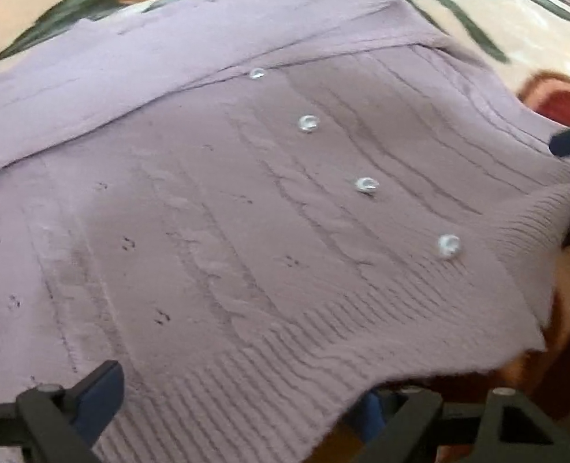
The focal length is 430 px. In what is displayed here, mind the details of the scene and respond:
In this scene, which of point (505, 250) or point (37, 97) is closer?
point (505, 250)

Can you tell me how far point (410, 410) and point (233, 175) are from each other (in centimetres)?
17.4

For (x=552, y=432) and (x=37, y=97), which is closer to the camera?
(x=552, y=432)

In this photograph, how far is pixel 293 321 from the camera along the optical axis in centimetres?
17.3

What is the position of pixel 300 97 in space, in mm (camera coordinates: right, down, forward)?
(12, -91, 285)

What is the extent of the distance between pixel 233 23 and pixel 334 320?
0.284 metres

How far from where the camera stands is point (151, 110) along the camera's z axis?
275 millimetres

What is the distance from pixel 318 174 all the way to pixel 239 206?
0.050m

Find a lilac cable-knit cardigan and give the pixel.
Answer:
(208, 209)

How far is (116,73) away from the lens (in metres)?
0.303

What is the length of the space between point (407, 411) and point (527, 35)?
20.84 inches

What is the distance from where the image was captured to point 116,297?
7.12 inches

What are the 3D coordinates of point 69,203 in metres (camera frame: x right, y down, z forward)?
(-0.119, -0.017, 0.219)

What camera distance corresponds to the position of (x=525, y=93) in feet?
1.181

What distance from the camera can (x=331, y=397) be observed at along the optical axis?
5.36 inches

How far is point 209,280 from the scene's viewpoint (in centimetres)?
18.9

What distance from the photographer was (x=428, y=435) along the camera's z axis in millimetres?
79
